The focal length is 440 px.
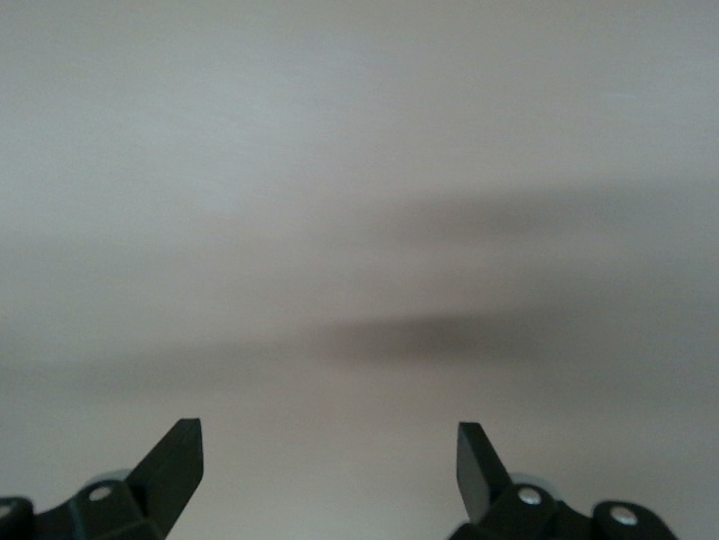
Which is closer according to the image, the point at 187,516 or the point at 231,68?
the point at 231,68

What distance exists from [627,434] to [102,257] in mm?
397

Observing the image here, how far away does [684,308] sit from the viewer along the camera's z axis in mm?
286

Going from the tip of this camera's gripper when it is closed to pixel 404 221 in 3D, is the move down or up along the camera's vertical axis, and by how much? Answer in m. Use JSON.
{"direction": "up", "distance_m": 0.093}

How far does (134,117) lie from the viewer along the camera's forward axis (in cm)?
28.1

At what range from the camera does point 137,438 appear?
1.117 ft

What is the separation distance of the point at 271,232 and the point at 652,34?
25.8 centimetres

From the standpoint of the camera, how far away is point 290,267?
299 mm

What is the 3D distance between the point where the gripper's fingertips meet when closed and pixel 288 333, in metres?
0.154

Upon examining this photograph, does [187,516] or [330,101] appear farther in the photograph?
[187,516]

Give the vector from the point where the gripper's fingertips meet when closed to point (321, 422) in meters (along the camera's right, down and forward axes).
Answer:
(-0.020, 0.054, 0.163)

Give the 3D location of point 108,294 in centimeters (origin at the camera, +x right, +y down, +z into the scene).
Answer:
(-18.4, 1.6, 31.2)

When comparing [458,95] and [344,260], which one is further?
[344,260]

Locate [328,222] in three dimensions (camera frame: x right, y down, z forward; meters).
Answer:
(-0.022, -0.033, 0.290)

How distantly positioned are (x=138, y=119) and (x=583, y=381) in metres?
0.350

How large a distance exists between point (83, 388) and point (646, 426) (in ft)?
1.380

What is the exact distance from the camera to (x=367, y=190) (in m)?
0.283

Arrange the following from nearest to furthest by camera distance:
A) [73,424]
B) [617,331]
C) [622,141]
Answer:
[622,141] < [617,331] < [73,424]

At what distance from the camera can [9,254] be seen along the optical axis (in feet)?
1.018

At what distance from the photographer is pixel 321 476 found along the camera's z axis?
338 mm

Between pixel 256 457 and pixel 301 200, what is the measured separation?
202 mm

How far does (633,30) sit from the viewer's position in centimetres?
24.9

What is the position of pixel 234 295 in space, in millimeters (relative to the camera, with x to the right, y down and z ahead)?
(-90, 17, 306)

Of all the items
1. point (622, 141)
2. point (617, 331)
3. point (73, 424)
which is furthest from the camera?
point (73, 424)

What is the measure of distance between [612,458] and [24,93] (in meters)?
0.480

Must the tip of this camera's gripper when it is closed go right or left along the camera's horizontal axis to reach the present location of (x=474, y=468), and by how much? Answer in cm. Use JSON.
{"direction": "right", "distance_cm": 4.3}

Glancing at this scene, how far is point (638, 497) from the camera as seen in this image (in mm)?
322
